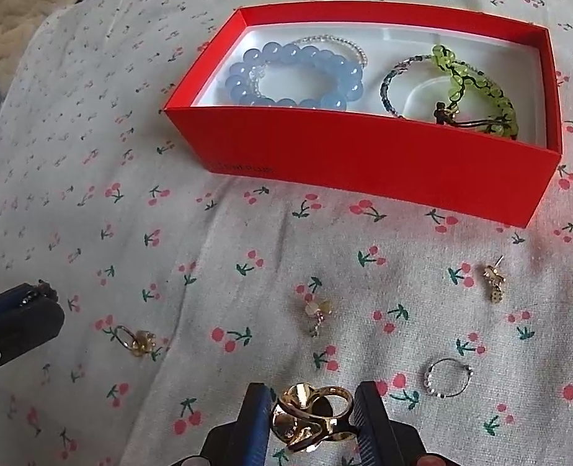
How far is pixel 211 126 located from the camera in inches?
7.04

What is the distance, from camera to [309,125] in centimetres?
15.3

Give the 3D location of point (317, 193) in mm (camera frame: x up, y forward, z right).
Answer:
(20, 191, 15)

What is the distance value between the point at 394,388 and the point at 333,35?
18.3cm

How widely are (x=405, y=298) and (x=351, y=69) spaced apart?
0.109 metres

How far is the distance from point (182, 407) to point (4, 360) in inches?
3.23

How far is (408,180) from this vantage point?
16.1 centimetres

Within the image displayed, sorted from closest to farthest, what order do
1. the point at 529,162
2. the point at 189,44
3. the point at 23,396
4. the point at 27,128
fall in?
the point at 529,162 < the point at 23,396 < the point at 189,44 < the point at 27,128

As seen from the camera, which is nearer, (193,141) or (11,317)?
(11,317)

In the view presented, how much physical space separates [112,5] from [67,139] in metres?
0.264

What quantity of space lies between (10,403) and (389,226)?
0.821ft

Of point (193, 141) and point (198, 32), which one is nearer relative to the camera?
point (193, 141)

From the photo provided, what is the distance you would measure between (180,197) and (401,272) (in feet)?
0.421

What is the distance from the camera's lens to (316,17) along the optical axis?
19.7 cm

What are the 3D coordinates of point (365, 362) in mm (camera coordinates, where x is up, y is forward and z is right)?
(-50, 142, 31)

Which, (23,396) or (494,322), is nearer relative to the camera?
(494,322)

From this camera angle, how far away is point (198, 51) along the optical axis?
0.953 feet

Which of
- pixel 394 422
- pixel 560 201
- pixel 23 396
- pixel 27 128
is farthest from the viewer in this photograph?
pixel 27 128

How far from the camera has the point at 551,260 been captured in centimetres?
13.8

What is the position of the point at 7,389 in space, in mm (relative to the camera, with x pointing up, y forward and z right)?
(-92, 187, -188)

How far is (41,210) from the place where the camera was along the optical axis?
0.258 meters

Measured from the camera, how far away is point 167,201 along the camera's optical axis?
21.3cm

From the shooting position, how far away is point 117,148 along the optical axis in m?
0.256
